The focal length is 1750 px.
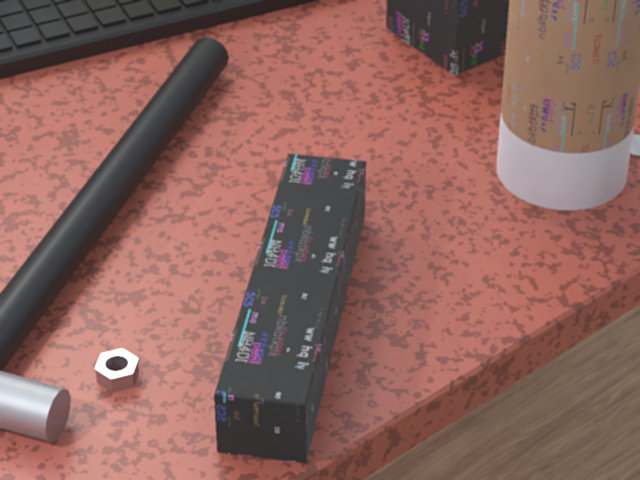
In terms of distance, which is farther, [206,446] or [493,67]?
[493,67]

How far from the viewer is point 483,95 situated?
1086 millimetres

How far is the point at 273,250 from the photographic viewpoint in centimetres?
90.4

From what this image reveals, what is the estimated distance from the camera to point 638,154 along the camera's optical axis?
1034mm

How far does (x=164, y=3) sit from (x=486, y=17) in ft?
0.692

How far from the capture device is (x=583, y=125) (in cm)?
95.9

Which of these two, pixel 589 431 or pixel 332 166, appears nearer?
pixel 332 166

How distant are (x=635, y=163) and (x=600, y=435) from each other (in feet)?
2.852

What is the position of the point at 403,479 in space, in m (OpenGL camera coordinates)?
(0.086, -0.247, -1.806)

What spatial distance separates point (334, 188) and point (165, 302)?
11.0 cm

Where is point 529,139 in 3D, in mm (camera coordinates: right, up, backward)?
(117, 56, -976)

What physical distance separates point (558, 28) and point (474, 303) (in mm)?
152

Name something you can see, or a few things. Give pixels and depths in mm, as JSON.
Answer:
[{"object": "box", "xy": [291, 311], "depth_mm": 867}]

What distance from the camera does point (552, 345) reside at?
933 millimetres

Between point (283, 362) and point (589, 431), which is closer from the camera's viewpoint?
point (283, 362)

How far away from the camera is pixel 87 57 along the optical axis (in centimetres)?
111.8

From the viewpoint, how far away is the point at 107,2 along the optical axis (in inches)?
44.82

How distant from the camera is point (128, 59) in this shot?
1.117m
